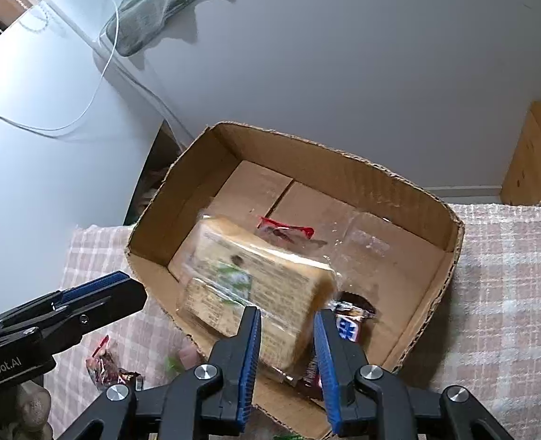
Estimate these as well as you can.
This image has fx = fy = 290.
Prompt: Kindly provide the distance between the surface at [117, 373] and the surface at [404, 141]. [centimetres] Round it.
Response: Close to 79 centimetres.

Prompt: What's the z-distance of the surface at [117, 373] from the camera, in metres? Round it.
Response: It's about 0.28 metres away.

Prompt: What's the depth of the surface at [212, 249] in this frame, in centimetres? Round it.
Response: It's 21 centimetres away.

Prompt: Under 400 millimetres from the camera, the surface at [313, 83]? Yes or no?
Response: No

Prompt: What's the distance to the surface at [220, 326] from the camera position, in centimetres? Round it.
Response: About 21 centimetres.

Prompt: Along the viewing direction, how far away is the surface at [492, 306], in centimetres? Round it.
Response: Somewhere near 16 centimetres.

